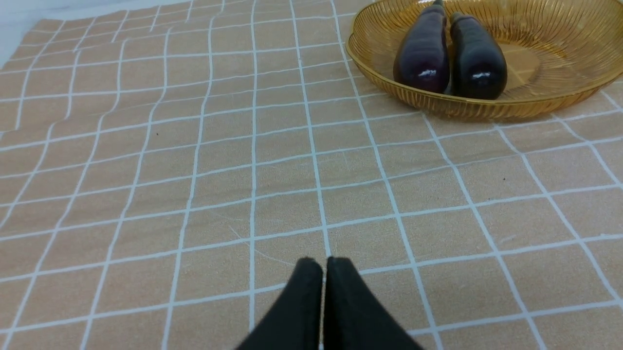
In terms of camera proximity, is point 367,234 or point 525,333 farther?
point 367,234

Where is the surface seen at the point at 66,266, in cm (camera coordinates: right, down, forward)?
(-16.4, 5.7, 29.3)

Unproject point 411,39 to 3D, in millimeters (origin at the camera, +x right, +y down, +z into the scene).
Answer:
(86, -124, 388)

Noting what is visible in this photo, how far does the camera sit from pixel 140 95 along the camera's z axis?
455mm

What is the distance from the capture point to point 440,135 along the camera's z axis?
1.159 feet

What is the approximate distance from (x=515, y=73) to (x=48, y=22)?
637 mm

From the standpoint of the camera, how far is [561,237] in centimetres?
26.9

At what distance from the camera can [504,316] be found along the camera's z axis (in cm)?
23.5

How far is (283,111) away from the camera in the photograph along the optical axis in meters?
0.405

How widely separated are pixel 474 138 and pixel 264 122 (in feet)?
0.584

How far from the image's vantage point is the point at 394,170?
0.328m

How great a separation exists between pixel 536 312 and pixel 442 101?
0.552 ft

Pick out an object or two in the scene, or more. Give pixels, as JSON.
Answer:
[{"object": "amber plate", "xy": [560, 92]}]

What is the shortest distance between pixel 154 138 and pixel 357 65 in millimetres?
192

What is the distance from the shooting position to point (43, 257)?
300 millimetres

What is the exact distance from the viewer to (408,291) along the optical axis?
0.826 ft

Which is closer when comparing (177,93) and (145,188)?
(145,188)

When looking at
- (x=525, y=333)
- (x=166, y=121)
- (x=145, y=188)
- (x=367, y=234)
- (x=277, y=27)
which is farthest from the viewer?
(x=277, y=27)
